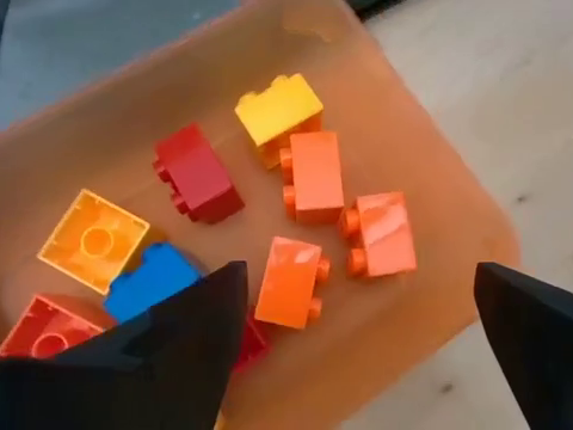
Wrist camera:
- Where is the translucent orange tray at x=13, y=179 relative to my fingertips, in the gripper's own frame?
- Left 11.7 cm; up 2.3 cm; forward 3.0 cm.
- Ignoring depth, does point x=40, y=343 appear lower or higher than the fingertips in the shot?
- Lower.
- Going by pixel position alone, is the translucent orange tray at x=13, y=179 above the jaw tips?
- Yes.
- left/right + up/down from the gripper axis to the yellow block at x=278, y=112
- Left 2.9 cm; up 4.2 cm.
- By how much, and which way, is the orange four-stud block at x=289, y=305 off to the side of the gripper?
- Left 2.3 cm.
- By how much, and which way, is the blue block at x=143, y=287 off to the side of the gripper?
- Left 7.7 cm.
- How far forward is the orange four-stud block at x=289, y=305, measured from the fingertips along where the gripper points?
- 2.5 cm.
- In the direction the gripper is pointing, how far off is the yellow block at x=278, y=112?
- 6.5 cm.
